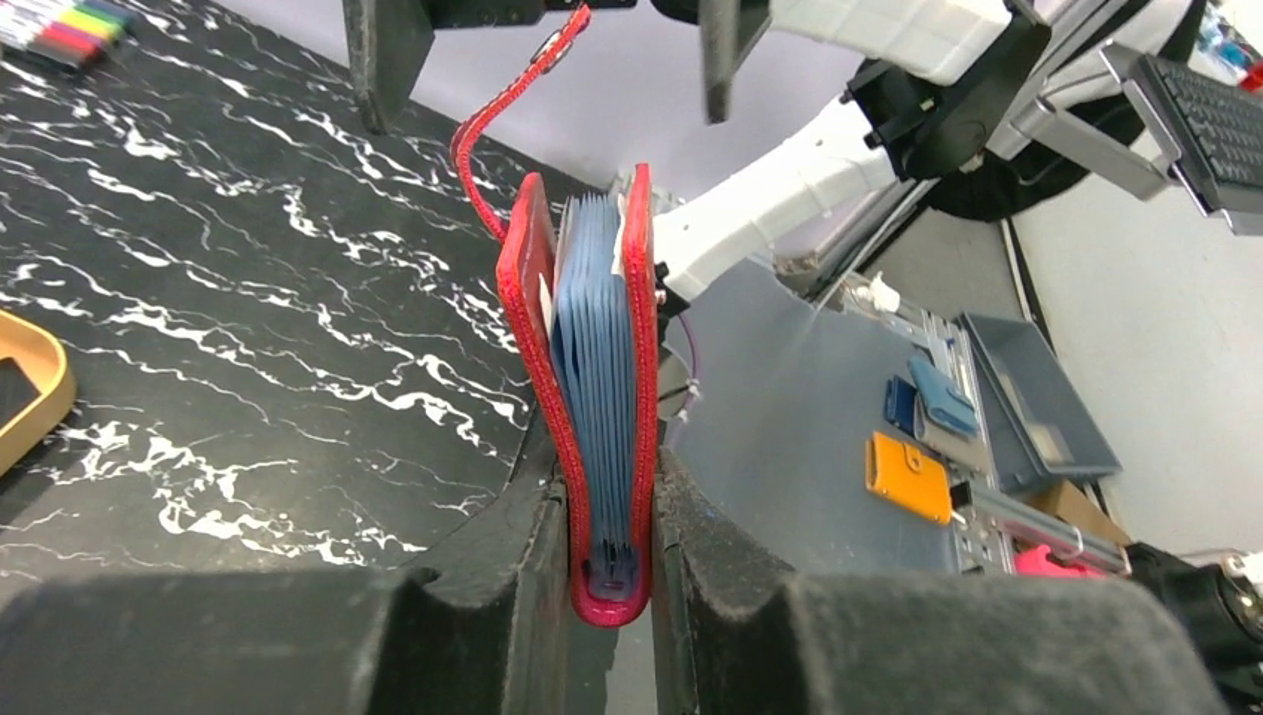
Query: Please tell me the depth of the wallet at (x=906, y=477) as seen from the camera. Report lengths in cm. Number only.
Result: 72.9
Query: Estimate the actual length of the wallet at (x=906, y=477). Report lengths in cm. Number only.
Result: 10.9
